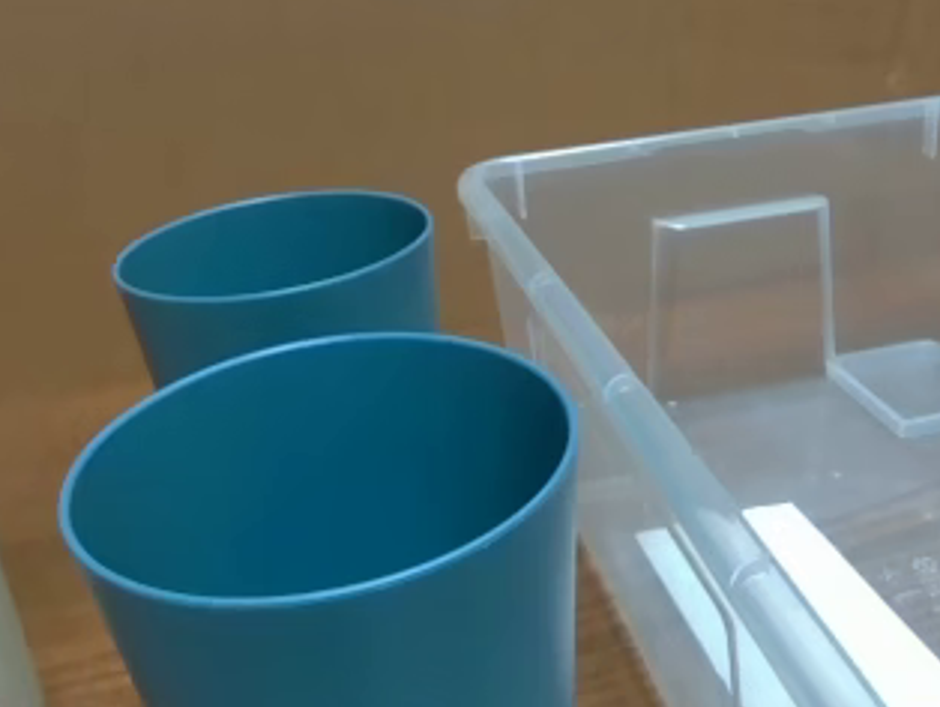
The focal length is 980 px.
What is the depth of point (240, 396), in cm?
20.4
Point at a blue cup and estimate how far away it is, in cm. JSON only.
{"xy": [315, 507], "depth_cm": 22.1}
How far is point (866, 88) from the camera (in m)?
0.607
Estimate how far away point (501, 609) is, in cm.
14.6
